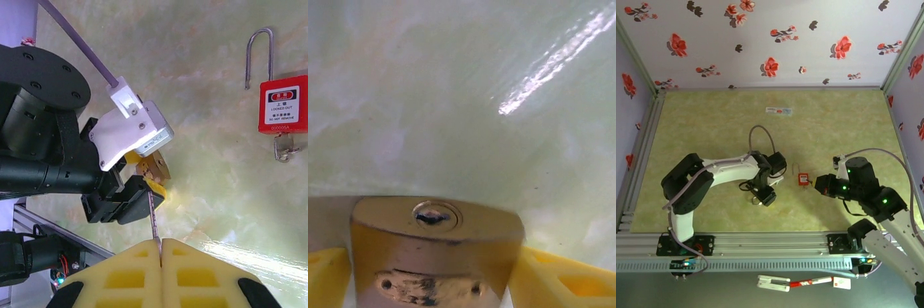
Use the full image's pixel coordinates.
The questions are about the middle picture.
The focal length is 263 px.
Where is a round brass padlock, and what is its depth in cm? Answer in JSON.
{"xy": [436, 260], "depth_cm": 7.2}
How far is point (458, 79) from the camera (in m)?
0.065
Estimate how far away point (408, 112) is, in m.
0.069
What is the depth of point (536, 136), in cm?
7.4
